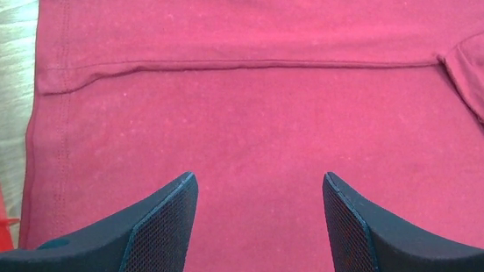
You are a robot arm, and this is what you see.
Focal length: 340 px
Along the tool axis, the cloth near [259, 78] sits beyond the tool tip by 0.18 m.
